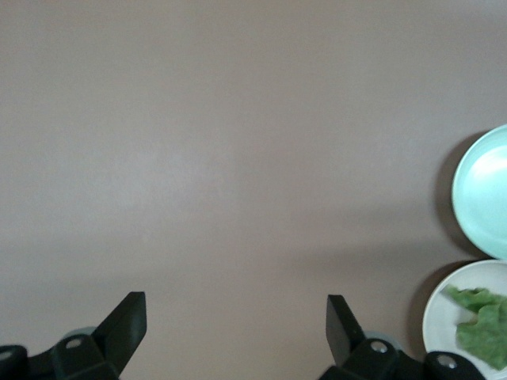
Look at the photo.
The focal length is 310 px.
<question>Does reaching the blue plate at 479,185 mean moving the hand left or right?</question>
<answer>right</answer>
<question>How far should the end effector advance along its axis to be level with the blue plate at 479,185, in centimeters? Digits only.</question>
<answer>28.4</answer>
